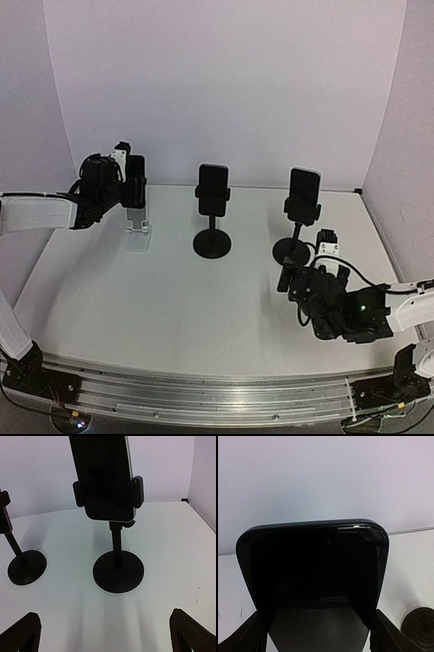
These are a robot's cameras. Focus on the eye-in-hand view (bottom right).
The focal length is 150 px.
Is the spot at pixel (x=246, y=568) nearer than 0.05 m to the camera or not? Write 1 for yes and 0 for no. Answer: 0
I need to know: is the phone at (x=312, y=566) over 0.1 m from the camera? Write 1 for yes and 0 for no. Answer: 0
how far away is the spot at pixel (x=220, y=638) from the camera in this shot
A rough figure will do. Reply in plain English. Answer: About 0.23 m from the camera.
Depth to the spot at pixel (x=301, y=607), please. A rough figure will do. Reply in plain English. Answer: I'd say 0.08 m.
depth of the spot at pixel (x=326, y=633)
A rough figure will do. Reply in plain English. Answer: The depth is 0.09 m.
